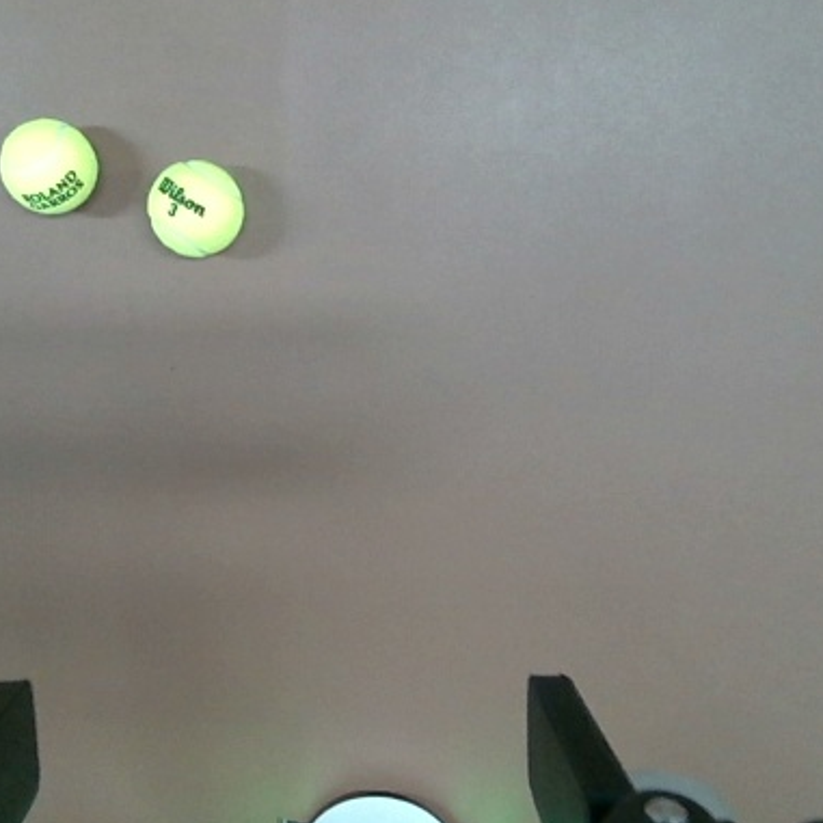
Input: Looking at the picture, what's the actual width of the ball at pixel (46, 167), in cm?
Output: Close to 7 centimeters.
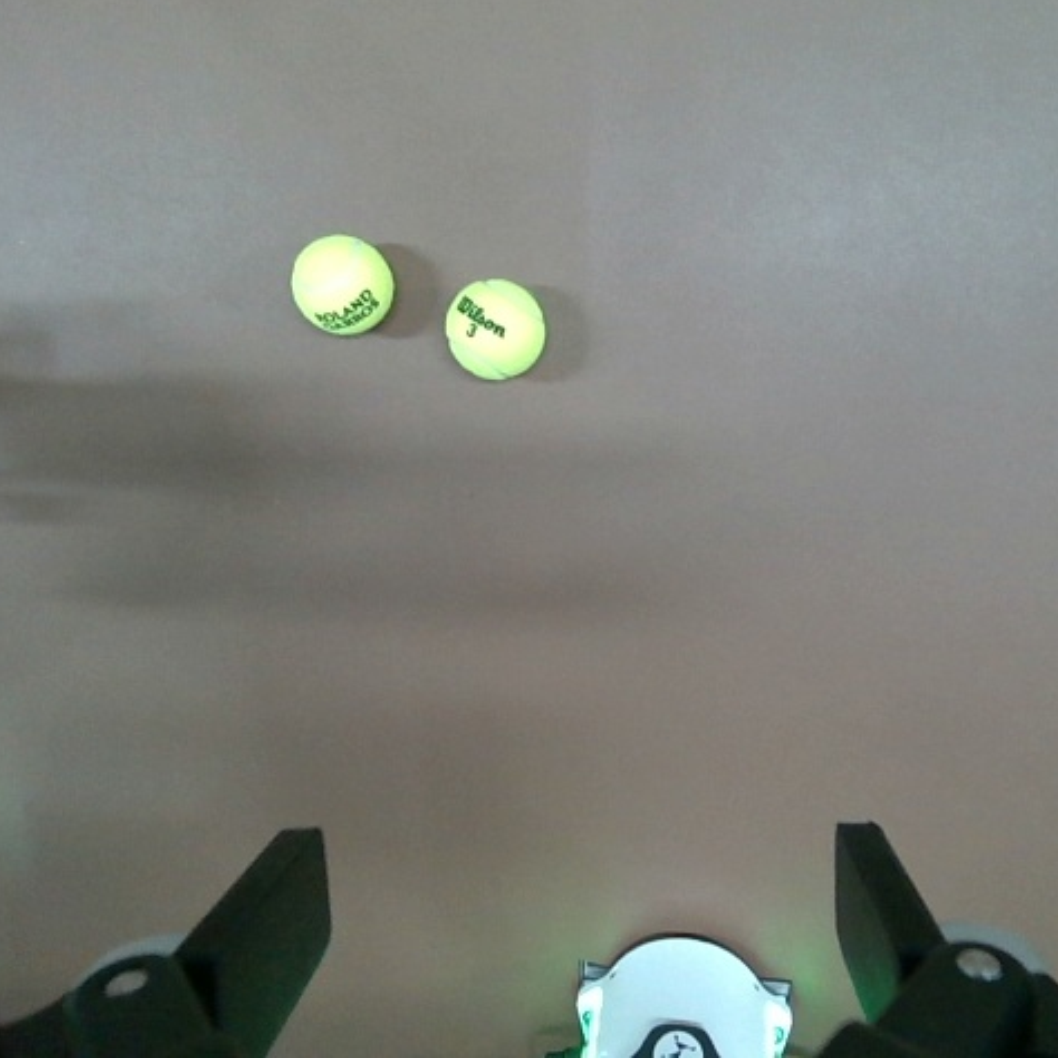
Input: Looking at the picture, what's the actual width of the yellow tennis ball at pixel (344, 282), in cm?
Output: Close to 7 centimeters.
